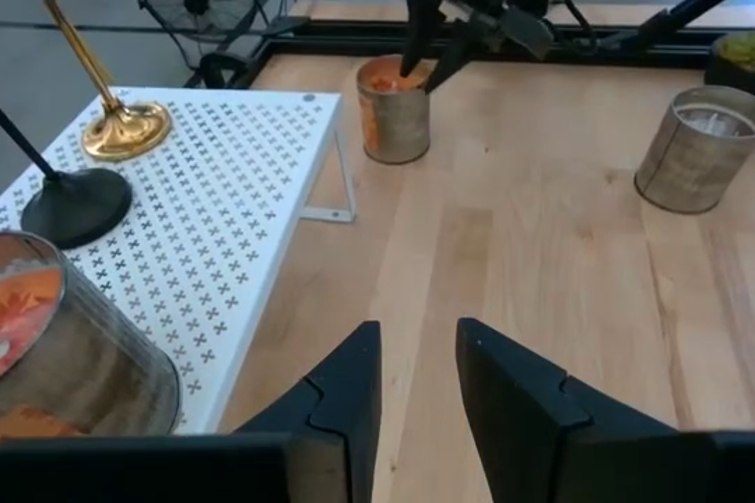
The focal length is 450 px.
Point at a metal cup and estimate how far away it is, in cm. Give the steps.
Position in the image: (719, 119)
Edge pixels: (663, 121), (736, 173)
Size in pixels = √((736 - 663)² + (173 - 121)²) = 90 px
Real size ≈ 7.6 cm
Distance from the camera = focal length × real size / size in pixels = 450 × 7.6 / 90 = 38.0 cm
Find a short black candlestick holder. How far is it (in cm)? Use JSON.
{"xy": [78, 207], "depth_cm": 28.1}
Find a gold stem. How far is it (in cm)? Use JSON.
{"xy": [91, 64], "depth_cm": 31.3}
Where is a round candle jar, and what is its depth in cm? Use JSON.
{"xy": [44, 368], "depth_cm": 13.6}
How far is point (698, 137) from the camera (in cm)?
37.6
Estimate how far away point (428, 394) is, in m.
0.34
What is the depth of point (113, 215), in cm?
28.5
